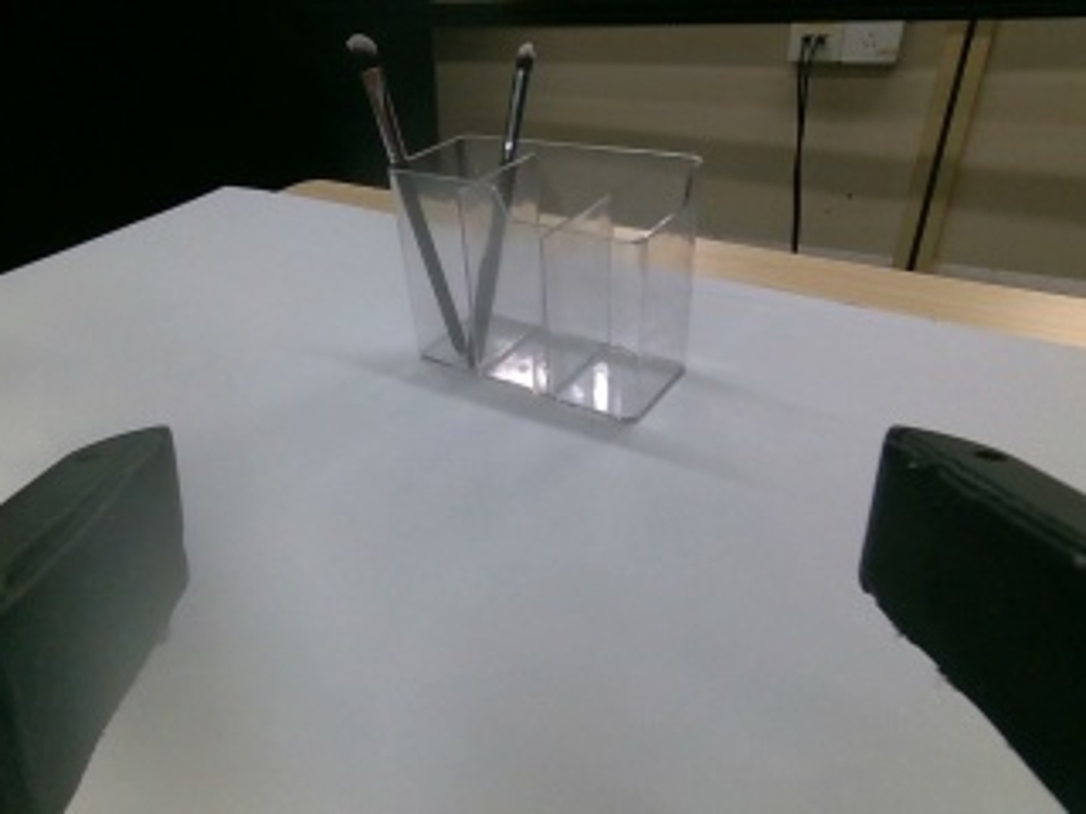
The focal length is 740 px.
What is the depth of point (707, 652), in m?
0.223
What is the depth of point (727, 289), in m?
0.415
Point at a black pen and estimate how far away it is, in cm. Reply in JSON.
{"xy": [361, 45], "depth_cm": 31.2}
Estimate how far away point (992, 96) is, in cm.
118.2
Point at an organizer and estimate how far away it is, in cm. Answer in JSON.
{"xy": [544, 239], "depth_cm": 29.7}
